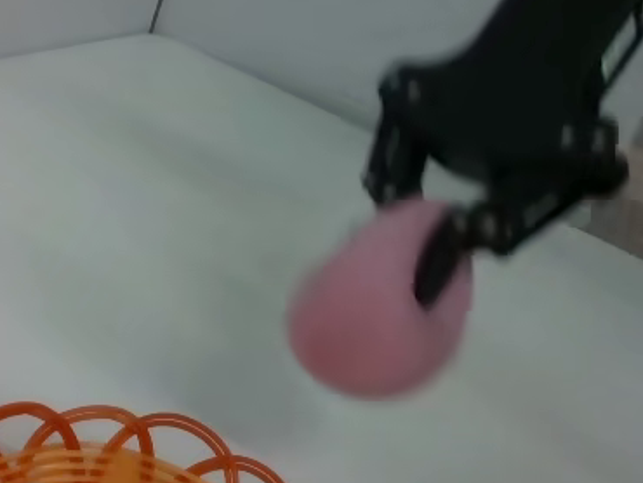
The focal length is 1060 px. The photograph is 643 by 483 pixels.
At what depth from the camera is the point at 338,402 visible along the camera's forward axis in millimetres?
449

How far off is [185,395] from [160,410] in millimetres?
18

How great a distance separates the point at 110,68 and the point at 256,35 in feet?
0.513

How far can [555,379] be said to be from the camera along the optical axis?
0.549 m

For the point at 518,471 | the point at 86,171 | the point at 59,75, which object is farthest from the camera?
the point at 59,75

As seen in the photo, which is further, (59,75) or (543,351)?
(59,75)

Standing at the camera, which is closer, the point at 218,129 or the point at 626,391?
the point at 626,391

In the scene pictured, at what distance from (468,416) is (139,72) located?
390 millimetres

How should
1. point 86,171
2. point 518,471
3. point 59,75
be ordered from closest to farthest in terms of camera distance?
point 518,471 < point 86,171 < point 59,75

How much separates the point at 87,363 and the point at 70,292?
53mm

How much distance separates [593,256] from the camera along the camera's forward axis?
0.745 m

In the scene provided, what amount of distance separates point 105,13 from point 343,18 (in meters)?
0.182

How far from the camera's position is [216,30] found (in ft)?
2.834

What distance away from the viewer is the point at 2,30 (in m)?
0.665

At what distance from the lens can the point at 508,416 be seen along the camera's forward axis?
496mm

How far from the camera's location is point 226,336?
463 millimetres

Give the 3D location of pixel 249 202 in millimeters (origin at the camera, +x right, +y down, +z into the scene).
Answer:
(-41, -23, 610)

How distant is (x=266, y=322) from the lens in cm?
48.9

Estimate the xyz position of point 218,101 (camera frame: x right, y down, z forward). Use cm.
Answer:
(-7.4, -10.1, 76.1)

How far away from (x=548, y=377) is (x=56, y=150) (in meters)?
0.287

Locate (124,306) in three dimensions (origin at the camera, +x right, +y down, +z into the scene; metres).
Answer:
(-0.085, 0.028, 0.453)

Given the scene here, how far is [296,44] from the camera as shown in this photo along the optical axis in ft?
2.777
